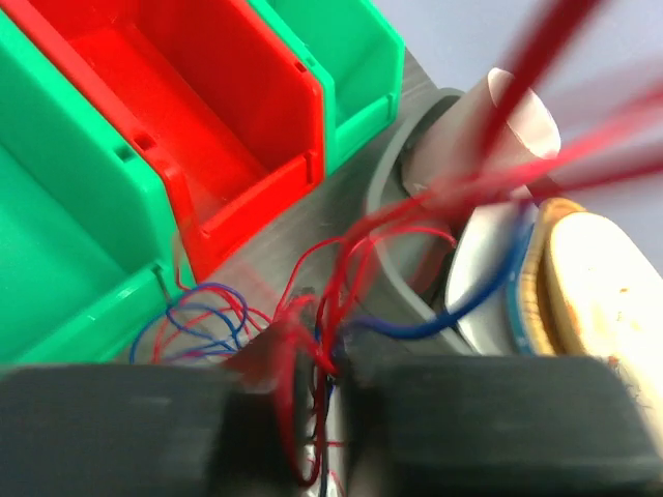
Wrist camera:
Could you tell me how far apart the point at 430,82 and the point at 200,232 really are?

39cm

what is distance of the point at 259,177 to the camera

28cm

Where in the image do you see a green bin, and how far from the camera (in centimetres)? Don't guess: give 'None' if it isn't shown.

62,228, 20cm

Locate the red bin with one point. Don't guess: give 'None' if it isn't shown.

207,124

